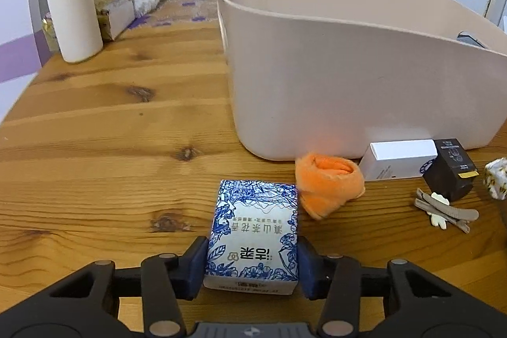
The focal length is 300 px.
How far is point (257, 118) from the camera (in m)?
0.192
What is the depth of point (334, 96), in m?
0.169
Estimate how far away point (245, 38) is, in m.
0.149
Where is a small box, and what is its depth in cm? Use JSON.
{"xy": [252, 252], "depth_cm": 14.0}
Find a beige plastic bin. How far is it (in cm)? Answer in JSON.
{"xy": [342, 61], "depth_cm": 14.8}
